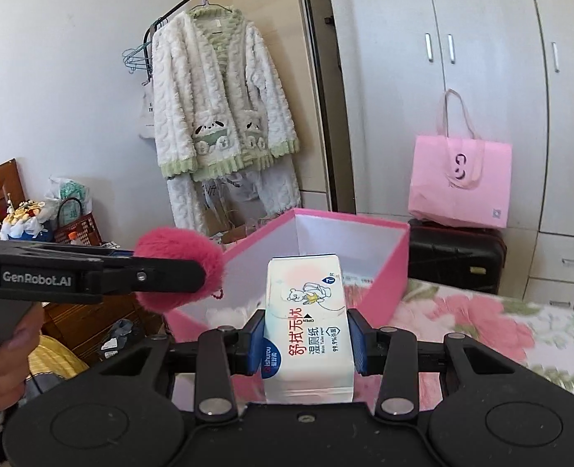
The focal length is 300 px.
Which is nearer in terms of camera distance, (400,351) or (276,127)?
(400,351)

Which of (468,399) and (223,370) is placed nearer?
(468,399)

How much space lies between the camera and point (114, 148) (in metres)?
1.298

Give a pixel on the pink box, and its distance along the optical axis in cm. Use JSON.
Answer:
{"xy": [350, 223], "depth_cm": 46.7}

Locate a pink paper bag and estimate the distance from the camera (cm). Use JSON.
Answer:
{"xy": [460, 186], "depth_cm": 80.0}

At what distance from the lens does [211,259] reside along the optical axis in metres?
0.181

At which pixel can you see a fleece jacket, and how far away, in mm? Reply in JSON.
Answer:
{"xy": [218, 99], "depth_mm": 978}

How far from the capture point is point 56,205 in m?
1.018

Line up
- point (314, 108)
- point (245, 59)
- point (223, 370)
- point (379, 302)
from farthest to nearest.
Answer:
point (314, 108)
point (245, 59)
point (379, 302)
point (223, 370)

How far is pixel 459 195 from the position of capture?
2.633 ft

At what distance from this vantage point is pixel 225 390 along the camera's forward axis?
0.061 meters

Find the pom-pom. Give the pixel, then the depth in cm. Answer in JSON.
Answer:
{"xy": [176, 244], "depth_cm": 17.7}

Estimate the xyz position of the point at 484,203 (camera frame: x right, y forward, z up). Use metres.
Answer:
(0.566, 0.755, 0.094)

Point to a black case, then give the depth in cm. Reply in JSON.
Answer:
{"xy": [458, 256], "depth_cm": 78.8}

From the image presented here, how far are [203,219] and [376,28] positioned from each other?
3.001ft

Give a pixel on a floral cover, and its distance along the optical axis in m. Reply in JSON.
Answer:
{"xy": [508, 327], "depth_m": 0.328}

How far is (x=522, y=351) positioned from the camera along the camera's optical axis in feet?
0.929

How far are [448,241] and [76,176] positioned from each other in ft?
5.000

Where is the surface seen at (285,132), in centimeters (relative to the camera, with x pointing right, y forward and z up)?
(-1.0, 115.1, 39.0)

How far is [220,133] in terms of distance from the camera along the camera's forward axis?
39.63 inches

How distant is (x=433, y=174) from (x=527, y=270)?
0.531 metres

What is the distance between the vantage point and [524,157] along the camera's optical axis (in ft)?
2.448

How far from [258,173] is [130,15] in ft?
3.674
